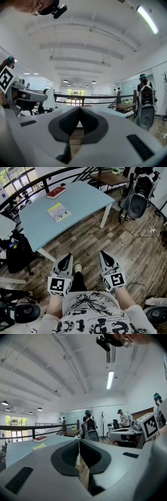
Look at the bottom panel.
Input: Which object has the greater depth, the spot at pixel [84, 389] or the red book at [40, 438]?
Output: the spot at pixel [84, 389]
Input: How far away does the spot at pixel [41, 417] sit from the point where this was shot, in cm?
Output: 490.2 cm
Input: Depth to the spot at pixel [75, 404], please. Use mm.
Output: 4151 mm
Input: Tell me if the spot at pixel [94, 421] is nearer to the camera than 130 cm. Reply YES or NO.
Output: NO
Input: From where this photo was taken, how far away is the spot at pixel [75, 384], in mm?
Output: 3004 mm
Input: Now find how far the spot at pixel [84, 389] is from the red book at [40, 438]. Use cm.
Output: 371.4 cm
